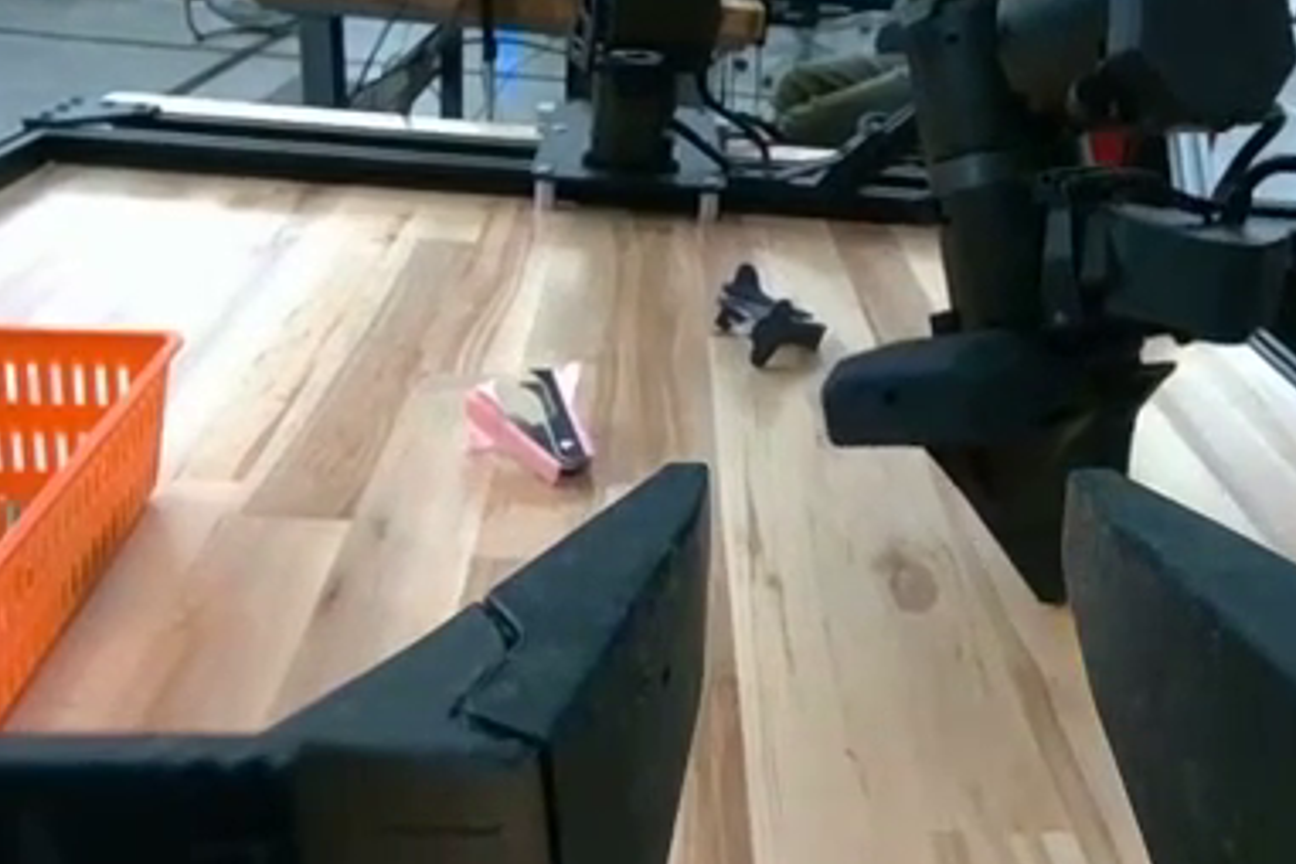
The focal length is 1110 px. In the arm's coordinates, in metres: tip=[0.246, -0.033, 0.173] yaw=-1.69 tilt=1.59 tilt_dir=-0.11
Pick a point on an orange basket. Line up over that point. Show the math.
Orange basket: pixel (22, 403)
Where the gripper would land: below the picture
Gap right in the picture ≈ -0.269 m
Gap up in the picture ≈ 0.250 m
Picture right, in the arm's axes = (cos(yaw), sin(yaw)) = (cos(-1.69), sin(-1.69)) = (-0.119, -0.993)
Picture up, in the arm's axes = (-sin(yaw), cos(yaw)) = (0.993, -0.119)
Move = gap right × picture right + gap up × picture up = -0.269 × (-0.119, -0.993) + 0.250 × (0.993, -0.119) = (0.280, 0.237) m
Goal = tip + move = (0.246, -0.033) + (0.280, 0.237) = (0.526, 0.204) m
Length of the move = √(0.280² + 0.237²) = 0.367 m
Lined up before the move (within 0.02 m)? 0.367 ≥ 0.02, so no
